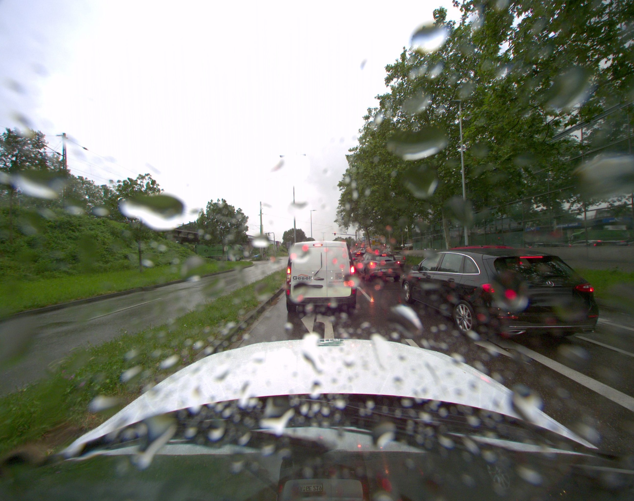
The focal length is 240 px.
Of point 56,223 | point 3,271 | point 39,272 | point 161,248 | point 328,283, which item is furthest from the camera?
point 161,248

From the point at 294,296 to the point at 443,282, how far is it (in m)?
3.21

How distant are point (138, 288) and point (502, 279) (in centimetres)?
1507

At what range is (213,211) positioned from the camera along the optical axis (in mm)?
31160

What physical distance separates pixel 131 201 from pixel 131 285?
681 centimetres

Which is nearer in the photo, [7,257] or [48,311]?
[48,311]

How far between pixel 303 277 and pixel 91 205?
281 ft

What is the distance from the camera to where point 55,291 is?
10055 millimetres

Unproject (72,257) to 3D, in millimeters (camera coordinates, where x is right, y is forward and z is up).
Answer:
(-18209, 17311, -590)

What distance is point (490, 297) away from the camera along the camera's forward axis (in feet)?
12.1

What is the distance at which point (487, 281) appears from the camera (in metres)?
3.75

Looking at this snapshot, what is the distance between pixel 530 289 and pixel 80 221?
3459 cm

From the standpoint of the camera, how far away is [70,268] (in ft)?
52.3

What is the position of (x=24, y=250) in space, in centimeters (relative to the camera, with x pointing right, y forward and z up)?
(-1945, 1552, -10)

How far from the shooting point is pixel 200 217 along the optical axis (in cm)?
3128

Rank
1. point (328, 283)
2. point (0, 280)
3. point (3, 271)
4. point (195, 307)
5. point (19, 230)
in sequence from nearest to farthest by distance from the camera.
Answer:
point (328, 283) → point (195, 307) → point (0, 280) → point (3, 271) → point (19, 230)

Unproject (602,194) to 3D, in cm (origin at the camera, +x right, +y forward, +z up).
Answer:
(2774, 2341, 531)

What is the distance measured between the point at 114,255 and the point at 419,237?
45.5 metres

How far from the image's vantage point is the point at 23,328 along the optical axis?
25.9 ft

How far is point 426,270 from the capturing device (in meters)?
5.86

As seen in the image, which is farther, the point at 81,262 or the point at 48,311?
the point at 81,262

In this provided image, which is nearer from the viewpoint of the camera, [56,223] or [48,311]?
[48,311]

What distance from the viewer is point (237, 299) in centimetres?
659
